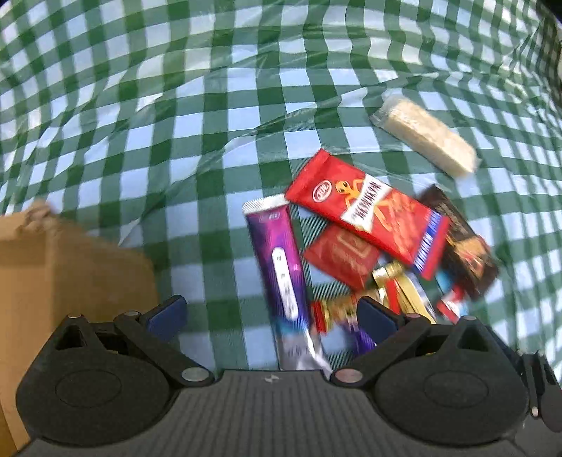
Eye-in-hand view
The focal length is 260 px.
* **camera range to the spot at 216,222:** 0.221 m
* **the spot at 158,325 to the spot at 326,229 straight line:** 0.152 m
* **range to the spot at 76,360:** 0.052 m
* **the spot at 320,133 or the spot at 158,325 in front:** The spot at 158,325
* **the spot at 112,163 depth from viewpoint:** 0.240 m
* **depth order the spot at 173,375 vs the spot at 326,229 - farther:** The spot at 326,229
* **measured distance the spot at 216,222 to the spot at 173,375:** 0.172 m
